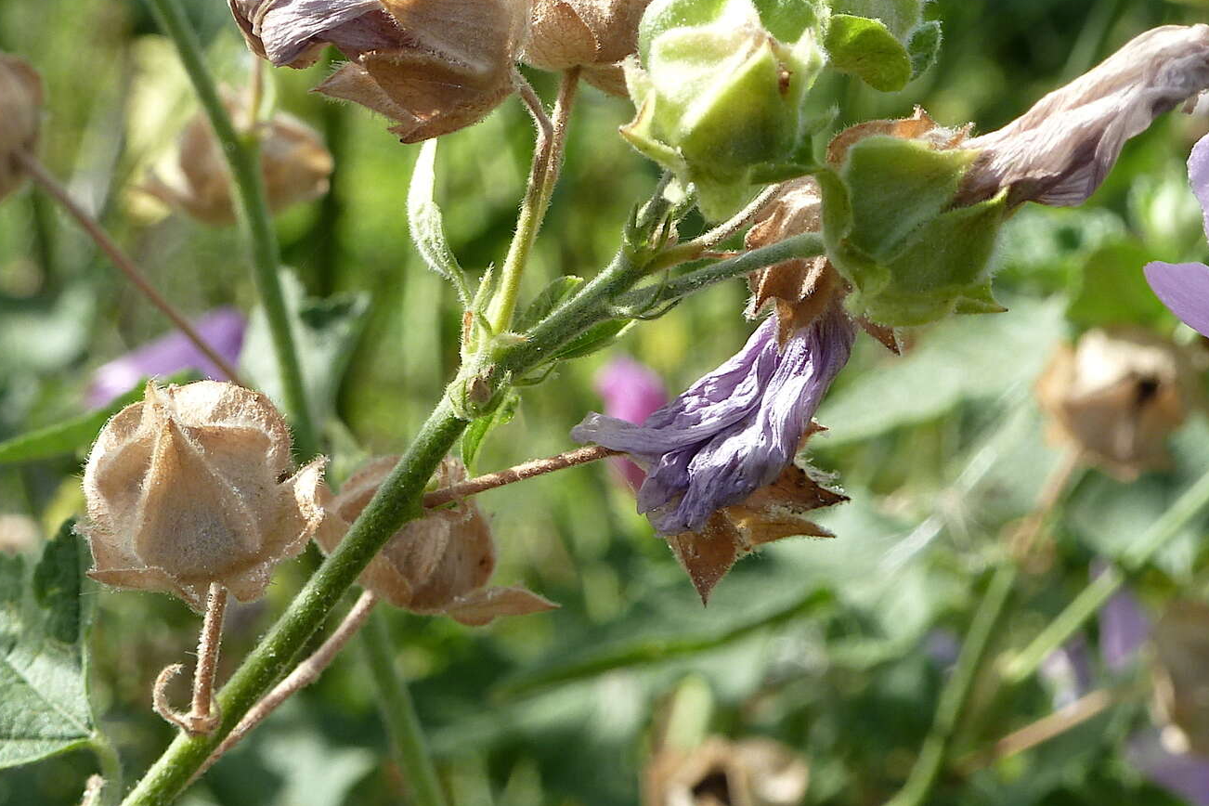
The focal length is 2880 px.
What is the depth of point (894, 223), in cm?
18.4
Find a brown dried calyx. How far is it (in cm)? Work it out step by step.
Location: (393, 30)
Edge pixels: (229, 0), (519, 57)
Span in pixels = √((519 − 229)² + (57 − 0)²) = 296 px
Real span ≈ 2.0 cm
Depth = focal length × real span / span in pixels = 2880 × 2.0 / 296 = 19.5 cm
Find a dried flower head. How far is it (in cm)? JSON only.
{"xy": [1102, 116], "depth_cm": 18.8}
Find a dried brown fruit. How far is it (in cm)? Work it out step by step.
Location: (198, 494)
Edge pixels: (85, 519), (323, 463)
Span in pixels = √((323 − 85)² + (519 − 463)²) = 244 px
Real span ≈ 1.7 cm
Depth = focal length × real span / span in pixels = 2880 × 1.7 / 244 = 20.1 cm
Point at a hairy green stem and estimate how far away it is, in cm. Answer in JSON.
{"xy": [163, 15], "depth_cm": 25.5}
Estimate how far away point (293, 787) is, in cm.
37.7
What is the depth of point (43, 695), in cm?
22.4
